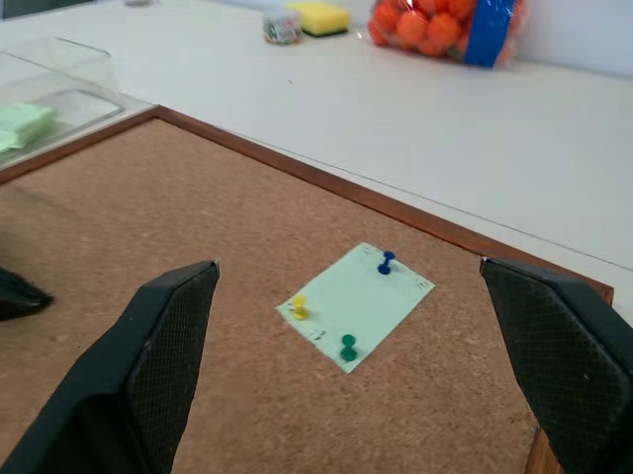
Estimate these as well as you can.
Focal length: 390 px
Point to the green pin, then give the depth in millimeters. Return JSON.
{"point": [349, 349], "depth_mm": 182}
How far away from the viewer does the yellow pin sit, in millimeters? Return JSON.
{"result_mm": 199}
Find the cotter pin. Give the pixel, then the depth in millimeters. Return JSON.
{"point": null, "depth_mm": null}
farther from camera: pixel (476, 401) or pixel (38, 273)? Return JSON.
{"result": "pixel (38, 273)"}
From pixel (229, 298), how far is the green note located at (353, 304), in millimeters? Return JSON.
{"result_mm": 65}
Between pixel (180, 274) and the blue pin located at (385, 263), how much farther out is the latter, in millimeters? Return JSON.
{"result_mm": 129}
